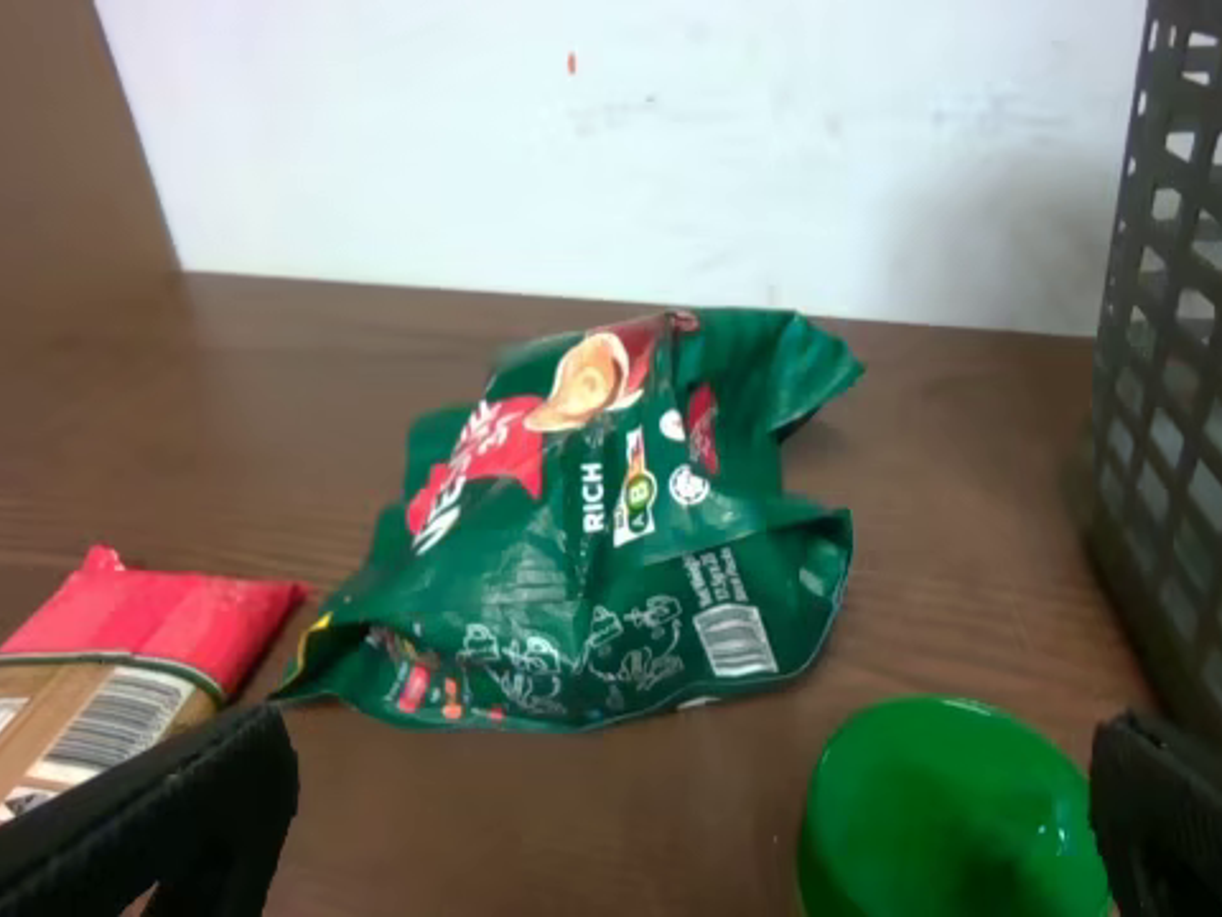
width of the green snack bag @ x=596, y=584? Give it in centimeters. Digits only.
15.8
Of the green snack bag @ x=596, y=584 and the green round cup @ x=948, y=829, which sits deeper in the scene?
green snack bag
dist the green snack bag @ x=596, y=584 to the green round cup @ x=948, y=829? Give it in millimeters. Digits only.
133
